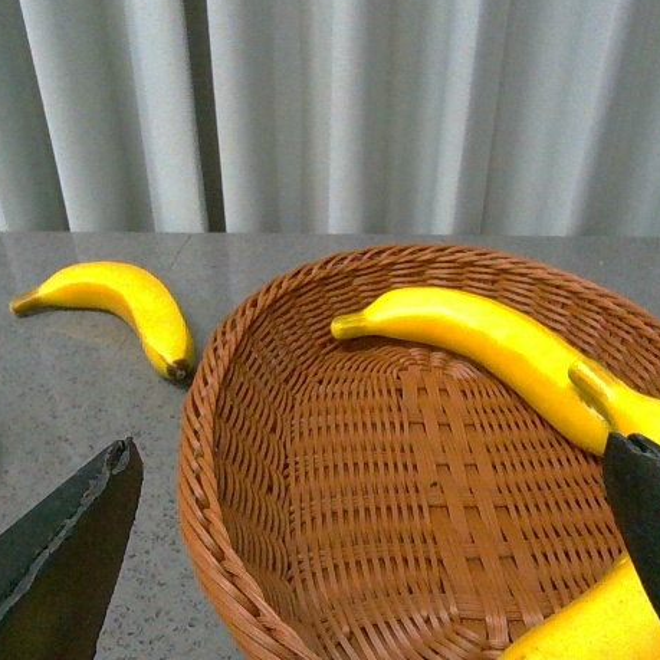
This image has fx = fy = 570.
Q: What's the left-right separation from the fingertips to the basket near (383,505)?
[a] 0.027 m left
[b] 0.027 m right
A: b
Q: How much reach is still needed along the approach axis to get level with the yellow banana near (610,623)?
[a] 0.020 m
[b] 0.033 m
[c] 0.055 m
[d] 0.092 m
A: b
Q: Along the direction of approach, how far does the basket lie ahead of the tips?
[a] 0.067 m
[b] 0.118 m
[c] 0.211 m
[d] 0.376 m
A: b
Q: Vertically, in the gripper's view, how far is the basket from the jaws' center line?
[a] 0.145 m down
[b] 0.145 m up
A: a
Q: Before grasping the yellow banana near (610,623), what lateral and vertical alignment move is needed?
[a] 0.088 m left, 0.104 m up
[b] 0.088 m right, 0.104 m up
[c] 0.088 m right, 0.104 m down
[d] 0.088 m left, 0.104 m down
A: c
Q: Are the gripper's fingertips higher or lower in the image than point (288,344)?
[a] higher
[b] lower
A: b
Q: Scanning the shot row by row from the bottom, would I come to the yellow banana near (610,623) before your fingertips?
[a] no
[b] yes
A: b
